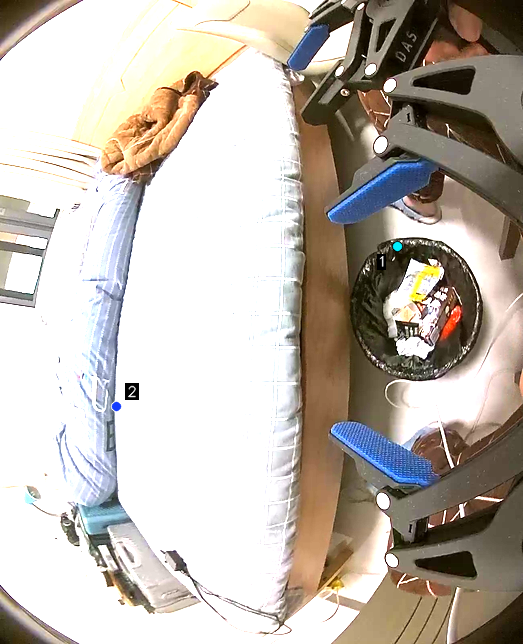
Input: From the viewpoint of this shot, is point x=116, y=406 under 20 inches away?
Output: No.
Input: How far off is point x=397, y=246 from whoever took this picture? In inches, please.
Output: Around 17.5 inches.
